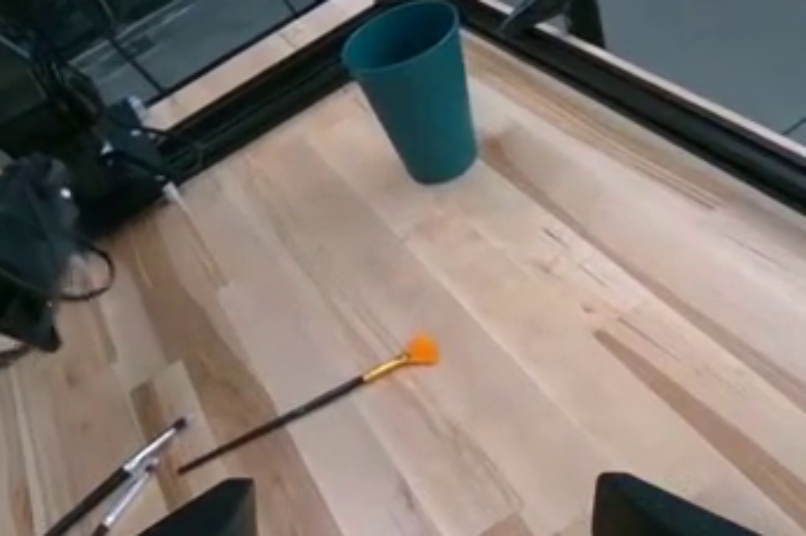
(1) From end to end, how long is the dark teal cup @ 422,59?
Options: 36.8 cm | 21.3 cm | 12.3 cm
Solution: 12.3 cm
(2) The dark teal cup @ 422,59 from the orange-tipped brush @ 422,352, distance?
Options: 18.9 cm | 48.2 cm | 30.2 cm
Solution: 18.9 cm
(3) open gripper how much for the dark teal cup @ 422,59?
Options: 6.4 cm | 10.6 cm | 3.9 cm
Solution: 6.4 cm
